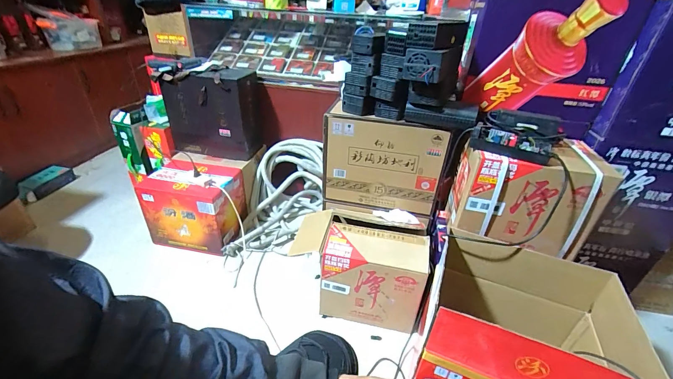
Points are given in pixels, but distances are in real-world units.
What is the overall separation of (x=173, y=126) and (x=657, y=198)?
170.8cm

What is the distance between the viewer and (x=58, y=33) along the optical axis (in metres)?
1.576

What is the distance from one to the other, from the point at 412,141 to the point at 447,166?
0.137 meters

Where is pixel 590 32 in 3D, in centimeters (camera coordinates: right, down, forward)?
(61.7, -38.1, 74.3)

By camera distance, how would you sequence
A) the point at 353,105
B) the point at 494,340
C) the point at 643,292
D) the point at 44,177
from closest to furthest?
1. the point at 494,340
2. the point at 353,105
3. the point at 643,292
4. the point at 44,177

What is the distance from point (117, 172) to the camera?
1.688 meters

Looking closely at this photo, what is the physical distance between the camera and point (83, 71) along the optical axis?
1.668m

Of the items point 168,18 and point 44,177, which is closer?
point 168,18

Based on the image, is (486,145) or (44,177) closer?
(486,145)

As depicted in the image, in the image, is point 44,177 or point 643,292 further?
point 44,177

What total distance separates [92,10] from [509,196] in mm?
2242

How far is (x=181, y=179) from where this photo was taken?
1186 mm

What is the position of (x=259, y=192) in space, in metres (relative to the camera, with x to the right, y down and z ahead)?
(-0.359, 0.015, 1.428)

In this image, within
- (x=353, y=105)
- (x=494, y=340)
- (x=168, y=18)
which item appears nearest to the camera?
(x=494, y=340)

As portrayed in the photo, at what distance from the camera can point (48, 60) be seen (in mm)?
1566

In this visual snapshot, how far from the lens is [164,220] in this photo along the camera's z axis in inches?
47.19

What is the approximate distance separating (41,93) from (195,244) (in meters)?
1.228

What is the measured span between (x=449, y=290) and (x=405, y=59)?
64.1 cm

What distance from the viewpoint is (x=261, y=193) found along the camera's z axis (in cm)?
142.5

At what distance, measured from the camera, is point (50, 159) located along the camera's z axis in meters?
1.557

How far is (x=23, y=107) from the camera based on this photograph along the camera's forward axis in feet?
4.999

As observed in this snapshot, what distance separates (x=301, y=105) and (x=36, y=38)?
1.423m

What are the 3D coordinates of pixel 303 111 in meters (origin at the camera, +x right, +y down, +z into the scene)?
(-0.147, -0.354, 1.386)
